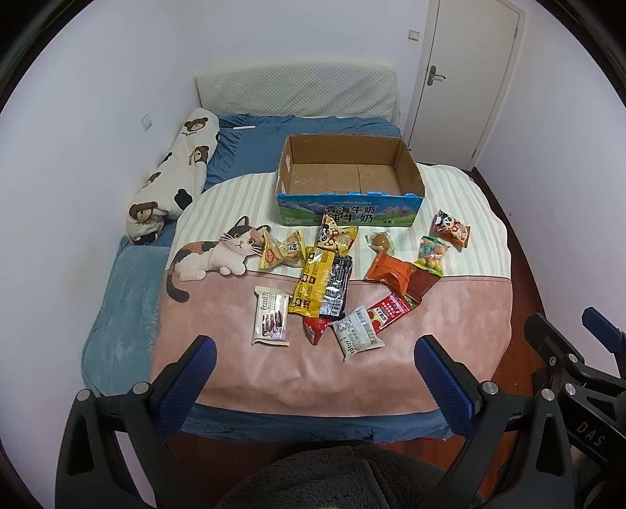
How far does pixel (459, 288) lie from the point of view of this shot (cm)? Number only. 44.0
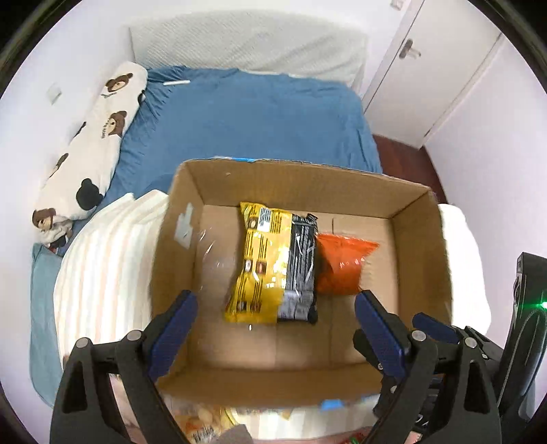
How far does pixel (175, 381) lie from the point of view of this shot (cm)? Number only. 17.0
